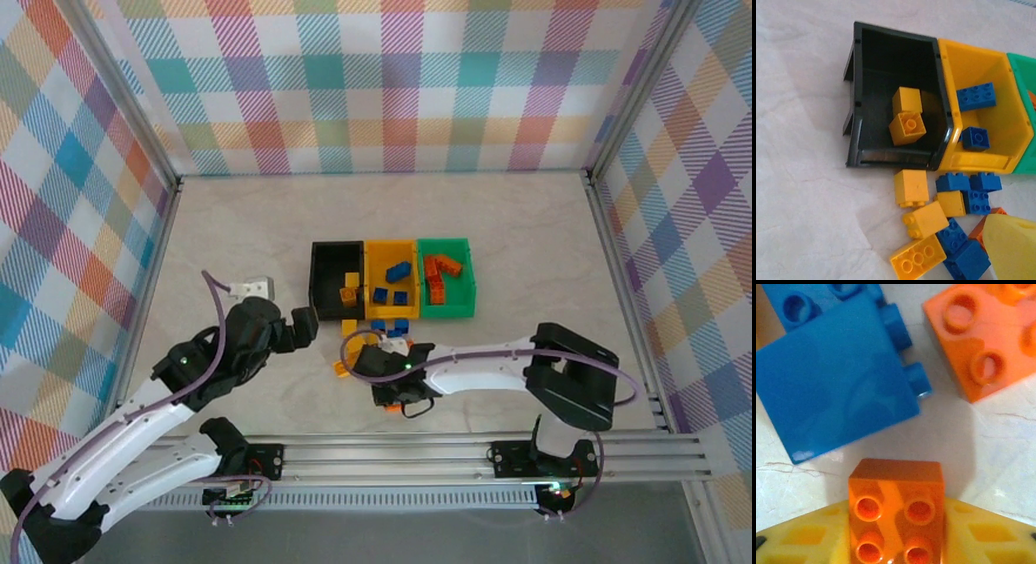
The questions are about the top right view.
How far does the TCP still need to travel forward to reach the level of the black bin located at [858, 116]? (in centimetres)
Approx. 16.1 cm.
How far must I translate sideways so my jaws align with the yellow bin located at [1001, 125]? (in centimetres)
Right by 20.2 cm.
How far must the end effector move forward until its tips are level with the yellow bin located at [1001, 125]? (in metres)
Approx. 0.247 m.
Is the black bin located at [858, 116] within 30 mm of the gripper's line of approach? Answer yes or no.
Yes.
